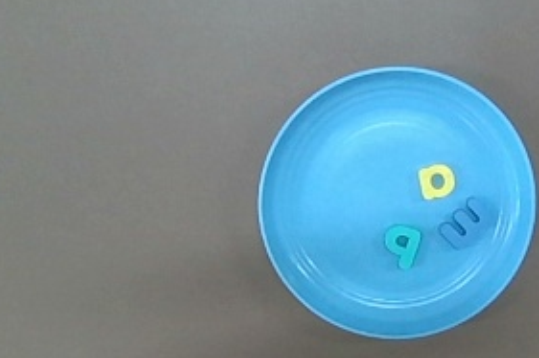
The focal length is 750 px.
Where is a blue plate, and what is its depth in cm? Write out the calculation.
Location: (396, 192)
Edge pixels: (259, 202), (534, 202)
Apparent span = 534 - 259 = 275 px
Physical span: about 19.5 cm
Distance = focal length * physical span / apparent span = 750 * 19.5 / 275 = 53.2 cm
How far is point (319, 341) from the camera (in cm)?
57.2
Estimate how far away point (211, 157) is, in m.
0.54
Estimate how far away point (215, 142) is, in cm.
54.2
